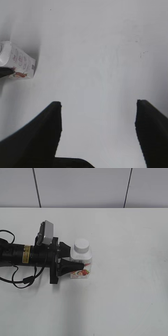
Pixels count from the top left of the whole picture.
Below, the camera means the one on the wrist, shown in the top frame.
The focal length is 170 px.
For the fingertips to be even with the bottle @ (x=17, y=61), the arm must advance 24.8cm.
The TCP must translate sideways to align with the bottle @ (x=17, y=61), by 16.5cm to the left.
